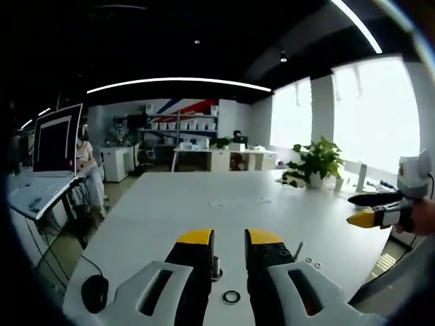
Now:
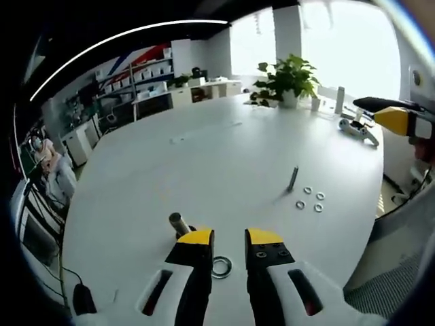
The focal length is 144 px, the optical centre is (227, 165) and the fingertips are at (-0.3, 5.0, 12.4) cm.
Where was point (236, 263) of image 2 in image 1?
[244, 296]
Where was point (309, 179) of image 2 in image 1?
[312, 252]
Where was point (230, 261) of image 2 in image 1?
[239, 294]
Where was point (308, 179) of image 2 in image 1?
[311, 252]
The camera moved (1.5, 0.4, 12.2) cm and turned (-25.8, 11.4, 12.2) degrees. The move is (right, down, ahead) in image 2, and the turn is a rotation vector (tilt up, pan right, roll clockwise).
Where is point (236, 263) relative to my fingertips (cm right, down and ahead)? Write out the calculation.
Same point in image 1: (244, 296)
Lens distortion: too large to triangulate
Estimated depth ~ 16.9 cm
Right of the camera ~ 1.4 cm
Down from the camera ~ 13.8 cm
From the fingertips = (right, down, depth) - fingertips = (1.4, 13.8, 16.9) - (-0.3, 5.0, 12.4) = (1.7, 8.8, 4.5) cm
Between the fingers? no
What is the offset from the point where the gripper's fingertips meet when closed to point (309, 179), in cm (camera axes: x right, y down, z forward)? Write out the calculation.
Same point in image 1: (312, 252)
Lens distortion: too large to triangulate
Estimated depth ~ 29.0 cm
Right of the camera ~ 18.9 cm
Down from the camera ~ 3.2 cm
From the fingertips = (right, down, depth) - fingertips = (18.9, 3.2, 29.0) - (-0.3, 5.0, 12.4) = (19.2, -1.8, 16.6) cm
Between the fingers? no
